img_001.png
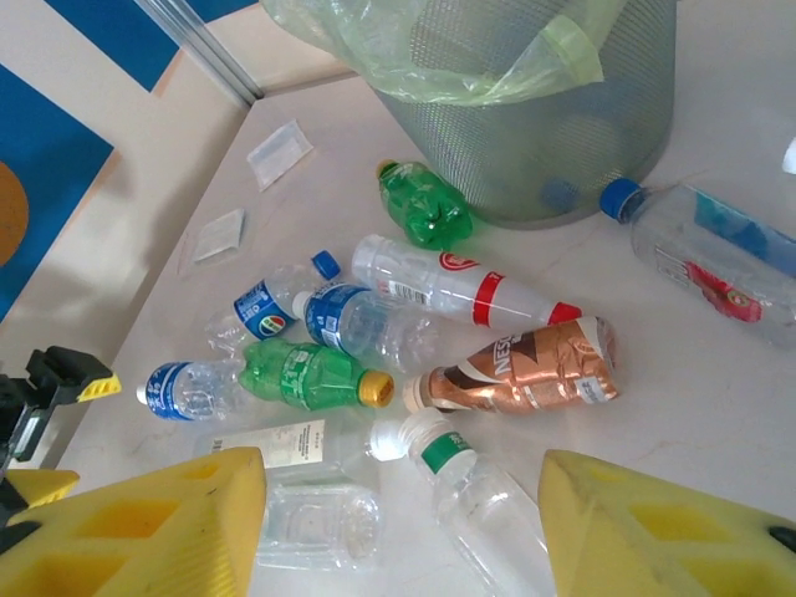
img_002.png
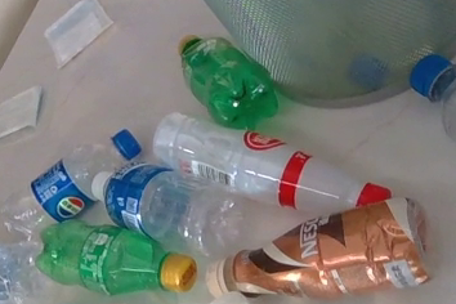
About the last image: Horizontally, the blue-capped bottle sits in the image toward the left.
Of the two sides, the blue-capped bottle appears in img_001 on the left.
